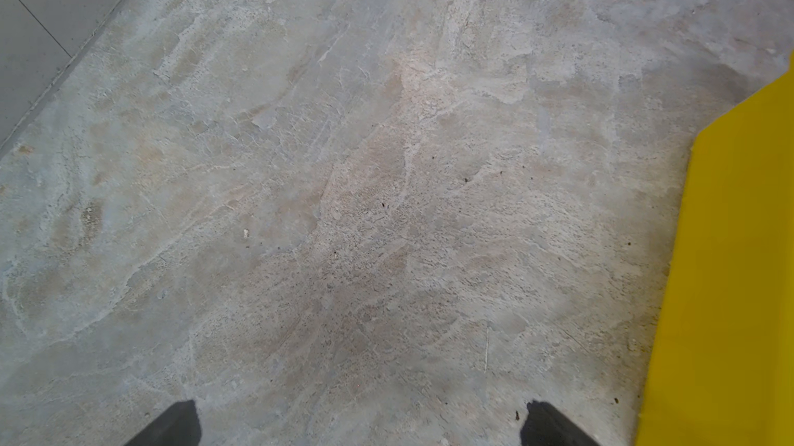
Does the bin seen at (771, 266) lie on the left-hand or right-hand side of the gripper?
right
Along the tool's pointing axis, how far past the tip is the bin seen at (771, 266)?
about 6.4 cm
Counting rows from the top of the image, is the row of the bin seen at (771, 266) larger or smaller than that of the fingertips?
smaller
